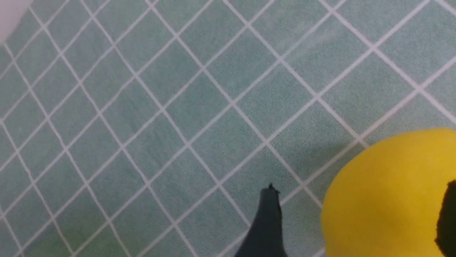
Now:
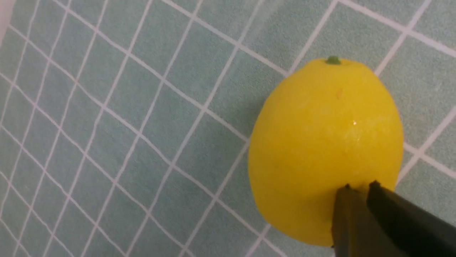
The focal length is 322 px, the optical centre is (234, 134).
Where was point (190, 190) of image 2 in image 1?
[196, 170]
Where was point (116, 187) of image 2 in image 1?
[121, 151]
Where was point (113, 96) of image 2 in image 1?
[148, 70]
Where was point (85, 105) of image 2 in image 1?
[116, 69]
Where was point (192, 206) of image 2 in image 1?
[194, 185]
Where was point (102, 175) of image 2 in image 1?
[110, 136]
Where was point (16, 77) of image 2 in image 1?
[49, 23]
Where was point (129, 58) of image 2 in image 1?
[175, 41]
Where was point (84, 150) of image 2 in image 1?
[99, 109]
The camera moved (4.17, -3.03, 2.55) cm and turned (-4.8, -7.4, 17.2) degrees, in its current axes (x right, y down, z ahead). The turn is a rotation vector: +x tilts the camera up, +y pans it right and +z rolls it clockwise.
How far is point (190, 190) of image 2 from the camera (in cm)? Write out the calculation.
In image 1: (196, 170)
Lens distortion: small
With the camera's turn undone = (196, 170) rotated by (4.8, 7.4, -17.2) degrees = (245, 146)
Disparity in x = 245 - 190 = 55 px
Pixels from centre = 245 - 234 = 11 px
Depth = (focal length * move right - pixels from centre * move ahead) / disparity = (322 * 4.17 - 11 * 2.55) / 55 = (1342.74 - 28.05) / 55 = 1314.69 / 55 = 23.9 cm
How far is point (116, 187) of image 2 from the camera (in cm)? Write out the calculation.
In image 1: (121, 151)
Lens distortion: small
With the camera's turn undone = (121, 151) rotated by (4.8, 7.4, -17.2) degrees = (171, 150)
Disparity in x = 171 - 116 = 55 px
Pixels from centre = 171 - 234 = -63 px
Depth = (focal length * move right - pixels from centre * move ahead) / disparity = (322 * 4.17 - (-63) * 2.55) / 55 = (1342.74 - (-160.65)) / 55 = 1503.39 / 55 = 27.3 cm
